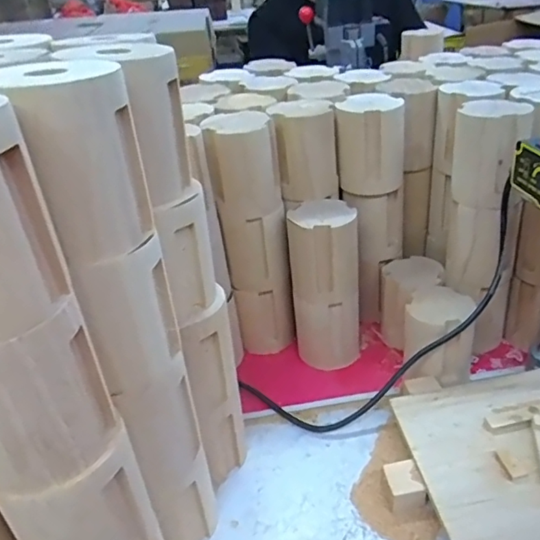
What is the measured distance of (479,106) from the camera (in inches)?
21.48

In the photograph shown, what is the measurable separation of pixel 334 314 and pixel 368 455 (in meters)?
0.163

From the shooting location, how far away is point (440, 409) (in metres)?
0.538

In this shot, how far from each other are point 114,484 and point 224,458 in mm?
193

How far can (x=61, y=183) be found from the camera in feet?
0.979

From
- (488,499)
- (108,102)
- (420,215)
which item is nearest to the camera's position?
(108,102)

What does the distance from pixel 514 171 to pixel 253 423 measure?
0.378 m

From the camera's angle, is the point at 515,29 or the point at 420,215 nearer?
the point at 420,215

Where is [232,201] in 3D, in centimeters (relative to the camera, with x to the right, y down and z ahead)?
(-4.1, -7.6, 59.8)

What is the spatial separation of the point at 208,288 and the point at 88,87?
0.674 feet

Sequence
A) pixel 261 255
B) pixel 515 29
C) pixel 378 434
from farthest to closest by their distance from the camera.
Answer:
pixel 515 29
pixel 261 255
pixel 378 434

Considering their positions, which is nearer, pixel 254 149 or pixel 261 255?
pixel 254 149

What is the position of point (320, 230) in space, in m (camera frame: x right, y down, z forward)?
(0.055, -0.042, 0.569)

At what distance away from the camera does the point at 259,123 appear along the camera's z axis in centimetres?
57.7

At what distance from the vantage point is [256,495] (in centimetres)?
51.3

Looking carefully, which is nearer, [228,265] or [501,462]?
[501,462]

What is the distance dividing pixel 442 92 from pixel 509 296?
10.42 inches

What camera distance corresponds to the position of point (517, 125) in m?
0.519

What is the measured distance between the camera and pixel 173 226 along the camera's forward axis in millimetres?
397

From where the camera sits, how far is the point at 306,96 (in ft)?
2.139

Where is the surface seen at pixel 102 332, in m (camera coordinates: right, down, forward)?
(-0.103, 0.039, 0.342)

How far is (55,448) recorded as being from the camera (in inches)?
11.77

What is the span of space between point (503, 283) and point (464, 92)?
228 millimetres
